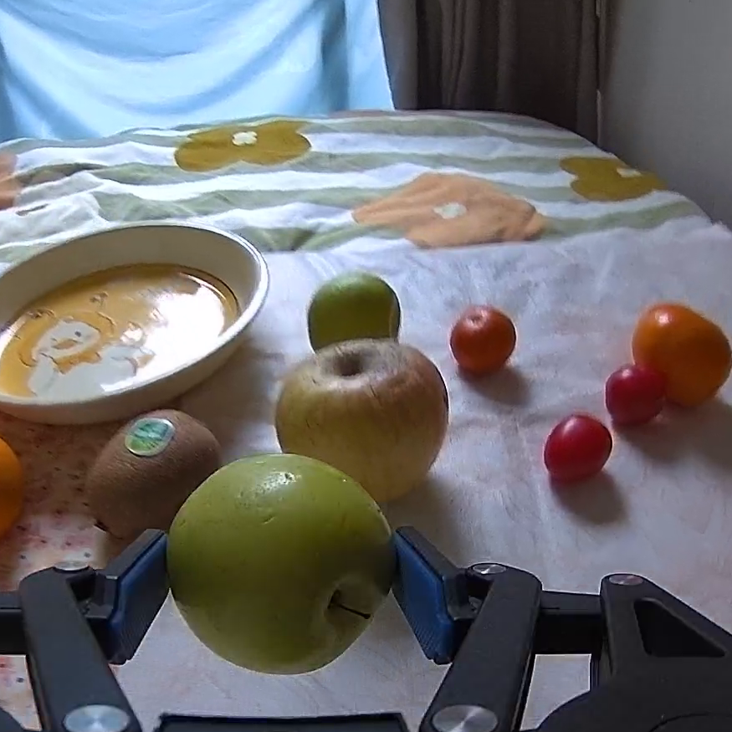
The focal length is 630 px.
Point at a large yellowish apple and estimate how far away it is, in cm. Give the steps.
Position in the image: (366, 406)
Edges: (295, 369), (440, 449)
Size in pixels = √((440 − 295)² + (449 − 369)²) = 166 px
Physical size ≈ 6.8 cm
Distance from the camera = focal length × physical size ÷ size in pixels = 630 × 6.8 ÷ 166 = 25.8 cm
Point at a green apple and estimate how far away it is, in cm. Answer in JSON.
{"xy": [282, 557], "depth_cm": 12.2}
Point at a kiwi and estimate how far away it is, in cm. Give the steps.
Position in the image: (147, 470)
Edges: (102, 526), (193, 419)
Size in pixels = √((193 − 102)² + (526 − 419)²) = 140 px
Physical size ≈ 6.1 cm
Distance from the camera = focal length × physical size ÷ size in pixels = 630 × 6.1 ÷ 140 = 27.4 cm
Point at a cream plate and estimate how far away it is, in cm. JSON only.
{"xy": [221, 263], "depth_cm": 40.7}
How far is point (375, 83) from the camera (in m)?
1.545
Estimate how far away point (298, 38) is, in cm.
144.6
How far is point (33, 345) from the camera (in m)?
0.377
